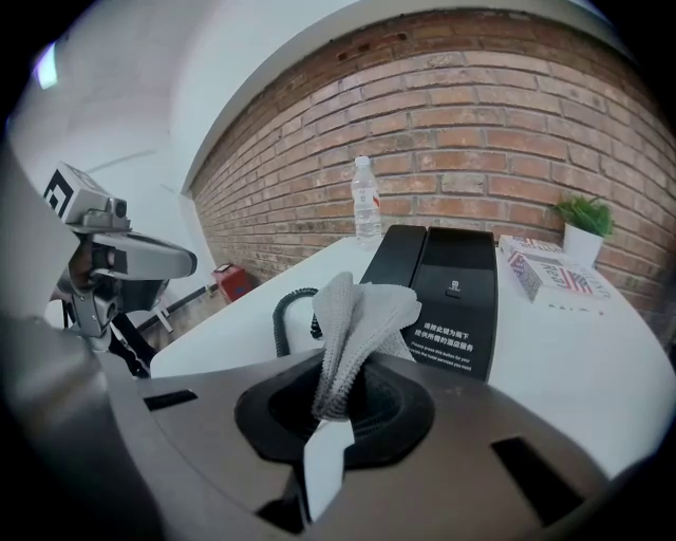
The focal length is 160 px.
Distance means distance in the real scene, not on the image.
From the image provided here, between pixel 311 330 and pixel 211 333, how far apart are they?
0.537 feet

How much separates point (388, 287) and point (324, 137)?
568mm

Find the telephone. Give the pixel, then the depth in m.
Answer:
(443, 288), 0.117 m

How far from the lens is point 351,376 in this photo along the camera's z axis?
0.071 meters

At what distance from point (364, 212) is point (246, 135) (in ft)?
2.745

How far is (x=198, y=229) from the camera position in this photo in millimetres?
1741

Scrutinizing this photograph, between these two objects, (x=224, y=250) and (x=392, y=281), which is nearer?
(x=392, y=281)

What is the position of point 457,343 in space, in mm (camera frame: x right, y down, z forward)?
(79, 49, 87)

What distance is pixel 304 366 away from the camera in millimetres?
74

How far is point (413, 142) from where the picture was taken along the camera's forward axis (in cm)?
32.9

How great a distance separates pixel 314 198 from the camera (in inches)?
22.78

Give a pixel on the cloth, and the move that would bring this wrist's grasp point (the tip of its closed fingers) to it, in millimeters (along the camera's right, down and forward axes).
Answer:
(358, 322), offset (19, -19, -6)

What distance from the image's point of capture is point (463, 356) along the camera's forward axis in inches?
3.16

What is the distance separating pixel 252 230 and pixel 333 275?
0.864 m

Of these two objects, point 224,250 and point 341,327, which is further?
point 224,250

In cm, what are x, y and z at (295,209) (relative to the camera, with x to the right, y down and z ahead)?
(-19.7, -26.5, 65.9)

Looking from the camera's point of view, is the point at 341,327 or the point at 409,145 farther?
the point at 409,145

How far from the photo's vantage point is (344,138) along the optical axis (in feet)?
1.361

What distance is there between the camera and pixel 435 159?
32.1 cm
